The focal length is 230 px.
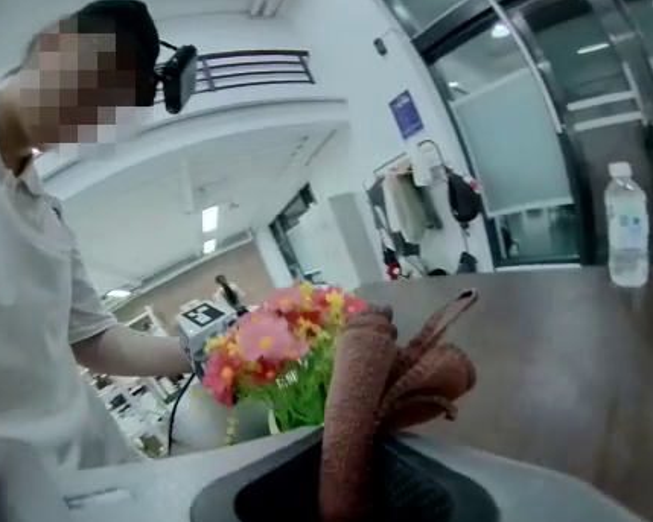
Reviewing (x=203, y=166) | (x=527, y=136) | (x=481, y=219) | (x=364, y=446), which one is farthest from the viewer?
(x=203, y=166)

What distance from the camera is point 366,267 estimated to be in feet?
10.54

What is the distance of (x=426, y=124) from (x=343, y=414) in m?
2.54

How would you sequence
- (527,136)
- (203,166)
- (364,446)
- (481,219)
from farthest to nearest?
(203,166) → (481,219) → (527,136) → (364,446)

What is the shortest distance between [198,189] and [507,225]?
4.09m

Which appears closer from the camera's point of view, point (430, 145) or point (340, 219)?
point (430, 145)

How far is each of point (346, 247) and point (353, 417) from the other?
305.5 centimetres

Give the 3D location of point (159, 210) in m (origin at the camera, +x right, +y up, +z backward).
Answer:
(-2.538, 0.862, -3.236)

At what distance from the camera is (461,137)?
2.04m

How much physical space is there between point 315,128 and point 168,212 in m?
2.58

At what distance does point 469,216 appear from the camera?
1687mm

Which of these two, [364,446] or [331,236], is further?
[331,236]

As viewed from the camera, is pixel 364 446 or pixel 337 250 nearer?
pixel 364 446

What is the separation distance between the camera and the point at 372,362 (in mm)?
80

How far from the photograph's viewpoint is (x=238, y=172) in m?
3.58

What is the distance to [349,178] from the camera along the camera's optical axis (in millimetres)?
3161

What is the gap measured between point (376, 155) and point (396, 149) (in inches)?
11.84

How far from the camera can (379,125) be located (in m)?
2.44

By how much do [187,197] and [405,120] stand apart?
2.81 meters

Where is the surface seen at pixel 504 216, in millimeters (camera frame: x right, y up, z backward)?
(1801, 544, -2022)

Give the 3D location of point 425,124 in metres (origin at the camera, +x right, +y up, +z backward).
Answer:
(0.890, 1.343, -2.011)

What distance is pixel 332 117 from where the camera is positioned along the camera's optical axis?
2.64 metres

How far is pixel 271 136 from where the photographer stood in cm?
252.0
